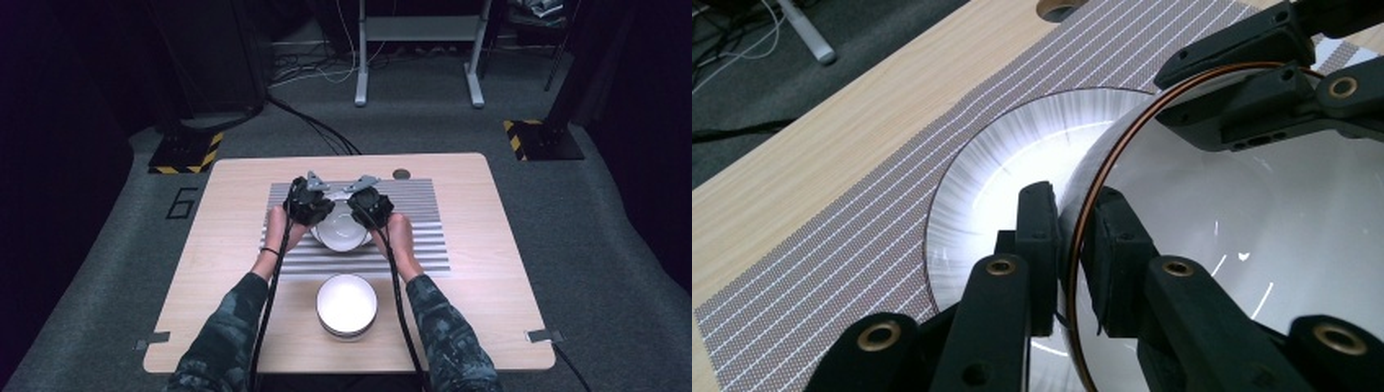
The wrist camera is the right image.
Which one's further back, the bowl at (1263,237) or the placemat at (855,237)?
The placemat

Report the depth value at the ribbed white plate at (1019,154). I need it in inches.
9.2 in

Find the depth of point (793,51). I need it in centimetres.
146.0 cm

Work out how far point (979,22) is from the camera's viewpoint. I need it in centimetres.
33.1 cm

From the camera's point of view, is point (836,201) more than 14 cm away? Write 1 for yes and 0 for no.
1

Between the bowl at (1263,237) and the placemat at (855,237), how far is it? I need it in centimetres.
23.1 cm

